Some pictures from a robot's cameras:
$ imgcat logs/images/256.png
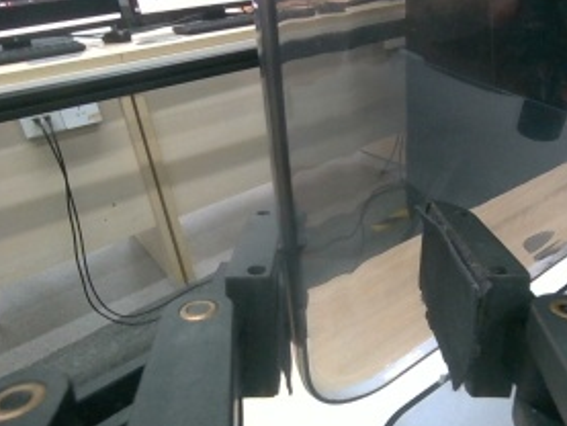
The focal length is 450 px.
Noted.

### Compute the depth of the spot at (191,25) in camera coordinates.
139.7cm

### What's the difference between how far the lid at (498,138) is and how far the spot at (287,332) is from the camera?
4.2cm

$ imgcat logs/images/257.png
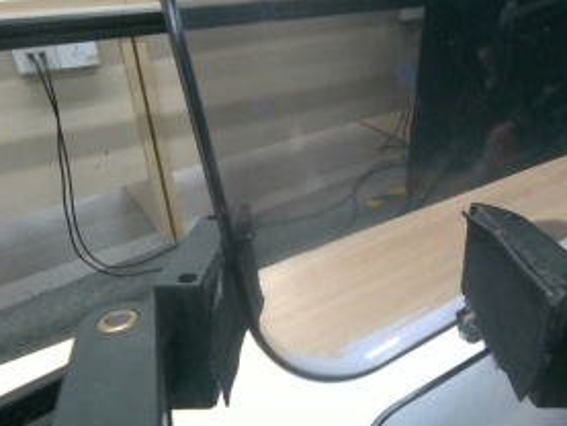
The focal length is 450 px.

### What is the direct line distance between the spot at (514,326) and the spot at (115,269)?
141.3cm

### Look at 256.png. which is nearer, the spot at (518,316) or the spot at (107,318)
the spot at (518,316)

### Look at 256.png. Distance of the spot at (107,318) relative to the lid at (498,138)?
144.4cm

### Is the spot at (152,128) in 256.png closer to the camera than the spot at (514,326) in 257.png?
no

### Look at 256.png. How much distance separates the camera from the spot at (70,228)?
119.9cm

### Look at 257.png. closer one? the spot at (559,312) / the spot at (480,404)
the spot at (559,312)

